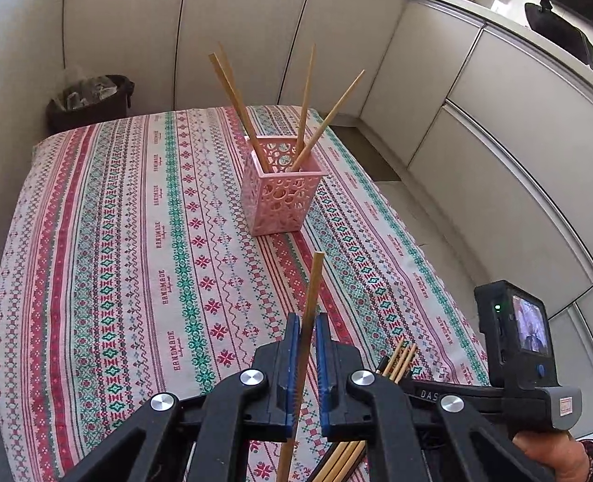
Q: Distance of the point at (453, 261) from the lens? Use centimeters. Reply in plain English.
A: 88.2 cm, roughly.
Q: depth of the point at (544, 140)
Use centimeters. Reply in plain English.
A: Roughly 50.2 cm from the viewpoint.
Q: Which lies at a shorter distance from the camera: the point at (403, 266) or the point at (522, 226)? Reply in plain English.
A: The point at (403, 266) is closest.
Q: Could you estimate how far the point at (538, 315) is from the camera? Use centimeters. Reply in plain English.
A: Estimated at 16.5 cm.
Q: Of the point at (454, 189) and the point at (521, 274), which one is farther from the camera? Reply in plain English.
A: I'd go with the point at (454, 189).
